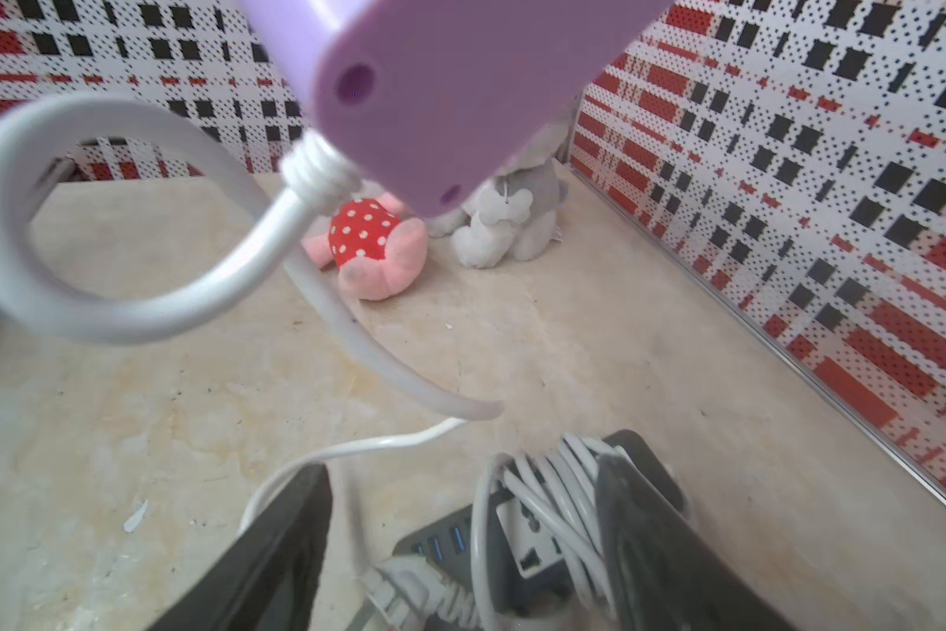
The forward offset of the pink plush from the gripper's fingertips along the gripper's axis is eleven inches.
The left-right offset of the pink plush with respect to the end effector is three inches to the left.
